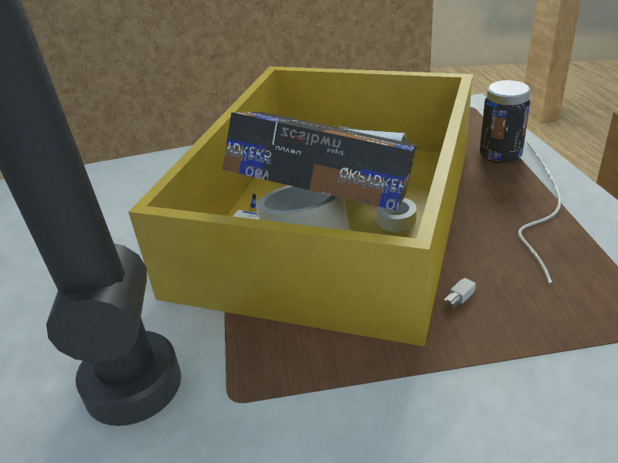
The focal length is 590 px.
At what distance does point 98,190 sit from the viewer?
87.4cm

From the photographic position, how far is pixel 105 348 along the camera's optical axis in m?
0.478

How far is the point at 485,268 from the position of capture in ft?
2.167

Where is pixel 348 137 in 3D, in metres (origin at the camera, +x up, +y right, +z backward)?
(0.088, 0.037, -0.553)

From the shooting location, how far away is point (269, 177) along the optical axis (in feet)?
1.901

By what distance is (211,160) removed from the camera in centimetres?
72.1

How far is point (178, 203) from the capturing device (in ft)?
2.161

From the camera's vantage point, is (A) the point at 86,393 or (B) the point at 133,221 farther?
(B) the point at 133,221

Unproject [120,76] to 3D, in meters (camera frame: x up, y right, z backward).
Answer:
(0.297, -0.363, -1.130)

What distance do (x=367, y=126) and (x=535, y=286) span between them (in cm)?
37.1

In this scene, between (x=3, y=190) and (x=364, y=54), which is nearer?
(x=3, y=190)

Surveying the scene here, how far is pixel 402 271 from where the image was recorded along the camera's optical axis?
1.730 ft

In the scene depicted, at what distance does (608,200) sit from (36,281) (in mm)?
718

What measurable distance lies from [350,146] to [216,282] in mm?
199

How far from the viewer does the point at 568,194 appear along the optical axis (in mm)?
767

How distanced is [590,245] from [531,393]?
0.782ft

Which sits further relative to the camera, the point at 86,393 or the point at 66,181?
the point at 86,393
